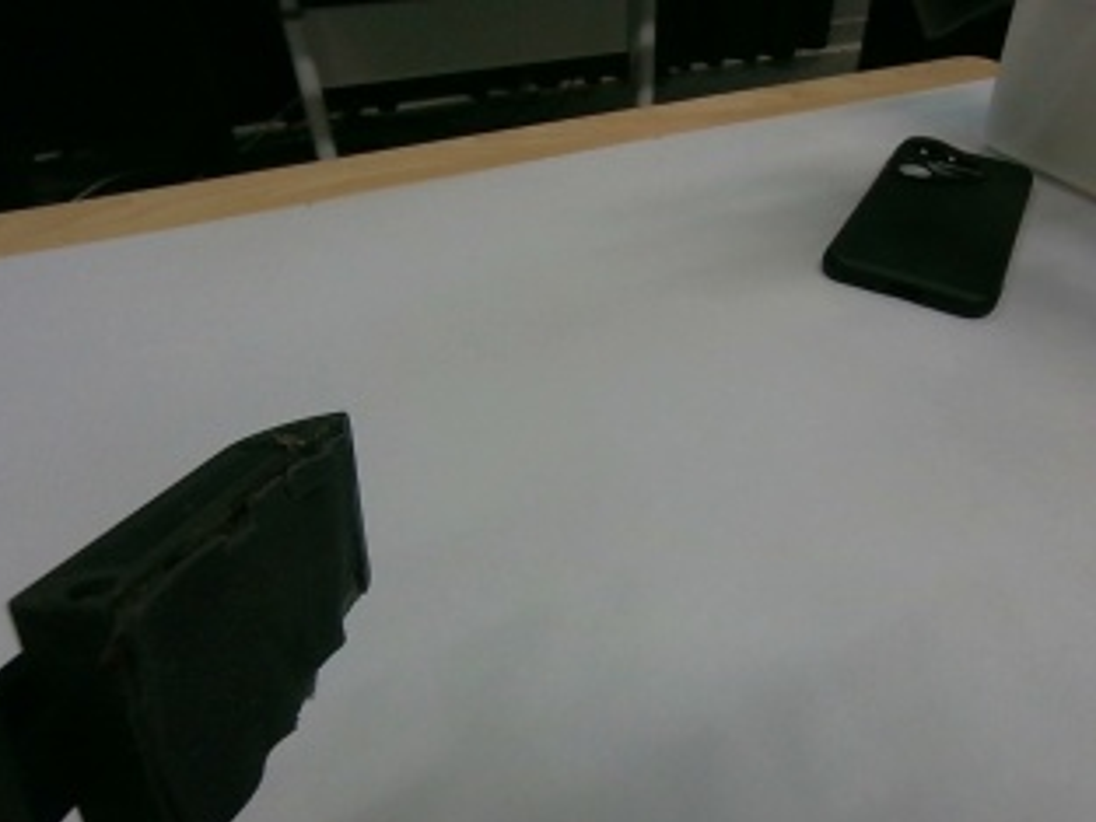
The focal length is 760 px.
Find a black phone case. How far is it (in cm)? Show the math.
Pixel: (919, 250)
Opposite edges: (862, 203), (1013, 247)
Span in the image = √((1013 − 862)² + (247 − 203)²) = 157 px
Real span ≈ 7.3 cm
Depth = focal length × real span / span in the image = 760 × 7.3 / 157 = 35.3 cm
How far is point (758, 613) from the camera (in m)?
0.205
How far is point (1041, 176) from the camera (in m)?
0.432
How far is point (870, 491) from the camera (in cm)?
24.2
